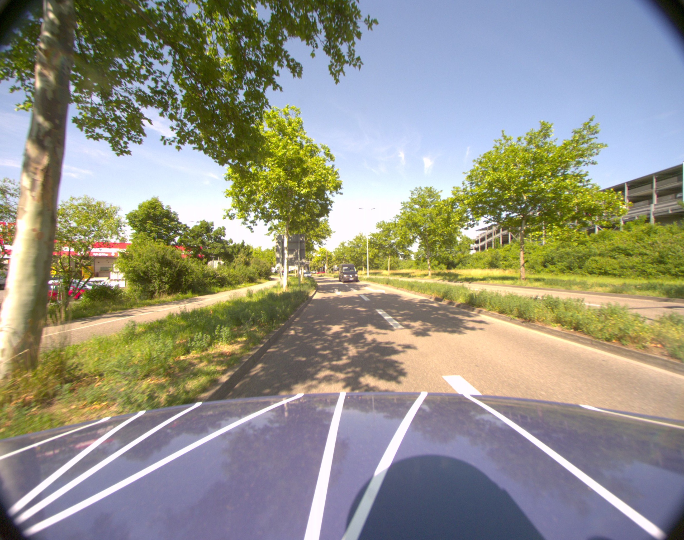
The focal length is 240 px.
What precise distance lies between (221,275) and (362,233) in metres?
48.8

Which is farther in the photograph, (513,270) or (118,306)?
(513,270)

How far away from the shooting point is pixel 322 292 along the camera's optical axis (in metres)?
19.2

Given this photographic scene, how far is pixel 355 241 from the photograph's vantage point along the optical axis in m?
65.0

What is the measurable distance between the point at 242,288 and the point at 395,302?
1808cm

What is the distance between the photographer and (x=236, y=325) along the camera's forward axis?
640cm

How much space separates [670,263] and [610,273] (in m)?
4.59

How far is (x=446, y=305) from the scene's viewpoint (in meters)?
10.1

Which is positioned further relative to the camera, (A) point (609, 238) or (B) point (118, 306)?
(A) point (609, 238)

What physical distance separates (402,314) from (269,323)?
16.0 ft

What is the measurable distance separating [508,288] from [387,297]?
956 centimetres

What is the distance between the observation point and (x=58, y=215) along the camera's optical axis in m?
9.24

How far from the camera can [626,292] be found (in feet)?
35.1

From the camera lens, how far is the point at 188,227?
3133 cm

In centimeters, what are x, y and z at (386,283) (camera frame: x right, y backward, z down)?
(391, -2177, 102)

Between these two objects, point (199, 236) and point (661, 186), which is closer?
point (199, 236)

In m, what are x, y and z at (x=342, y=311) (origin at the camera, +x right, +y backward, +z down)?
(-0.04, -10.01, 1.60)

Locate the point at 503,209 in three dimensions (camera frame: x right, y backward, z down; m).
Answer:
(13.99, -20.98, -5.54)

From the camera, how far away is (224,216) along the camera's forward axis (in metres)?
16.6

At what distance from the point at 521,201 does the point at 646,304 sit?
36.7ft

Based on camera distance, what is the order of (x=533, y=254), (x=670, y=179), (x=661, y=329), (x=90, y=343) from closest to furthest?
(x=661, y=329)
(x=90, y=343)
(x=533, y=254)
(x=670, y=179)

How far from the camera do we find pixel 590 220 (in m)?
15.9

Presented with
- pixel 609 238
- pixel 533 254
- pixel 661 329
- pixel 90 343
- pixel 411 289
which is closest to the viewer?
pixel 661 329
